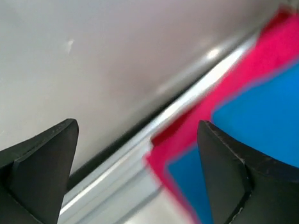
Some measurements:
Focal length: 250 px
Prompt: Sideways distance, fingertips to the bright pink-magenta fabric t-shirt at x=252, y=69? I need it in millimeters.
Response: The left/right displacement of the bright pink-magenta fabric t-shirt at x=252, y=69 relative to the tool tip is 96 mm right.

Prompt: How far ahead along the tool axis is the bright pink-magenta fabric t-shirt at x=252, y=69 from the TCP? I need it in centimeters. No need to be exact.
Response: Along where the gripper points, the separation between its tips and the bright pink-magenta fabric t-shirt at x=252, y=69 is 7 cm.

